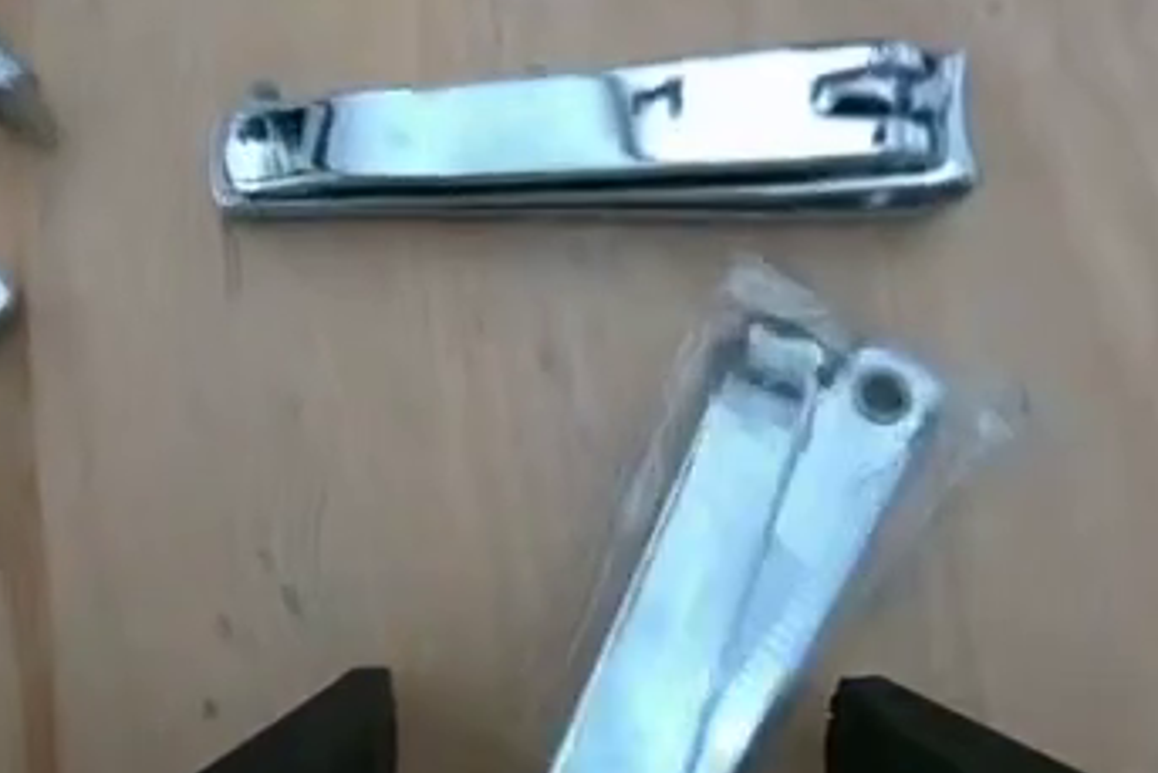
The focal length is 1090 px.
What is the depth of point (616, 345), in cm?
11.3
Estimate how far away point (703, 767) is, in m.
0.10
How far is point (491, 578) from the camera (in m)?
0.11
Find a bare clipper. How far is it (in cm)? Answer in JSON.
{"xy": [592, 133], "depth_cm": 11.1}
